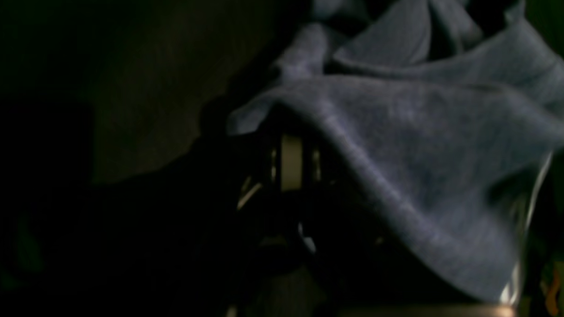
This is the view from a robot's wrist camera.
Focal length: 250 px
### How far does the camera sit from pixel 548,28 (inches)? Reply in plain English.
That's 8.9 inches.

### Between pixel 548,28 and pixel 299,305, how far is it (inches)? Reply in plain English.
Somewhere around 12.8 inches.

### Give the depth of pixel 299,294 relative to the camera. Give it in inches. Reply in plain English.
Estimated at 4.9 inches.

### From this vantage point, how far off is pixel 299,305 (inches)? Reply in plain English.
Somewhere near 4.8 inches.

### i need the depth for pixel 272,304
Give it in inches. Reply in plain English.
That's 4.7 inches.

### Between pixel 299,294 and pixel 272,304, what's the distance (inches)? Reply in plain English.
Just about 0.6 inches.

